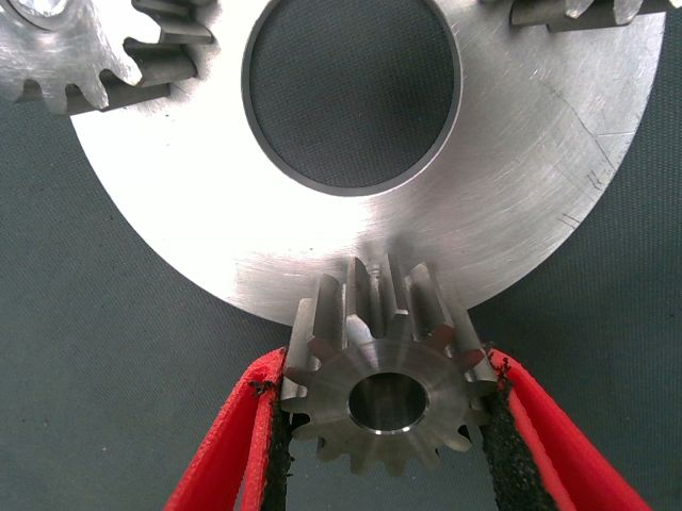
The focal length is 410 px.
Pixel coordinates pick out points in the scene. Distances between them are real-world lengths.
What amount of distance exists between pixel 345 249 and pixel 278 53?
0.166ft

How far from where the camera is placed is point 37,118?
4.13 inches

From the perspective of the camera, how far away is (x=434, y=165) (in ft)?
0.330

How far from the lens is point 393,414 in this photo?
82 millimetres

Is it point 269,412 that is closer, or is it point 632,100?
point 269,412

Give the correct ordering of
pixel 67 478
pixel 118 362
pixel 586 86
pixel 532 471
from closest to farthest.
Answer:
pixel 532 471 < pixel 586 86 < pixel 118 362 < pixel 67 478

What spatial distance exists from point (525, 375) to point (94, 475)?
0.173 m

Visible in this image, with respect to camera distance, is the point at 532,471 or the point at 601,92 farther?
the point at 601,92

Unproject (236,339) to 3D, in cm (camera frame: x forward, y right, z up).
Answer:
(13.3, -3.6, -2.9)

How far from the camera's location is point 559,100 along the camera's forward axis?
92 millimetres

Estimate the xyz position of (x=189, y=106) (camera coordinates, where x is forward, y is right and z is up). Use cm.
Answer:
(9.5, -3.7, 3.3)

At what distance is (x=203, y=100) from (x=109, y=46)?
0.029m

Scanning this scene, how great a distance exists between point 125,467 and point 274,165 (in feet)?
0.462

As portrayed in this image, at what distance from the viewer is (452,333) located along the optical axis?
0.241 feet

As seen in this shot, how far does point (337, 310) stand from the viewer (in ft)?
0.283

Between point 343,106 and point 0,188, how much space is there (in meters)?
0.099

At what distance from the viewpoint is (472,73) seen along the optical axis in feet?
0.298

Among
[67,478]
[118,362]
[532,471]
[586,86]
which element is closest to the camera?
[532,471]

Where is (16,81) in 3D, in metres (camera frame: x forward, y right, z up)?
(0.068, -0.056, 0.028)

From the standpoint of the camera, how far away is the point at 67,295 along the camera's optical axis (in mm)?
128

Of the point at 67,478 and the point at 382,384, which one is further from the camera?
the point at 67,478

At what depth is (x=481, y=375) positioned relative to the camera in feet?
0.252

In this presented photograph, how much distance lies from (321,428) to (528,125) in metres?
0.081
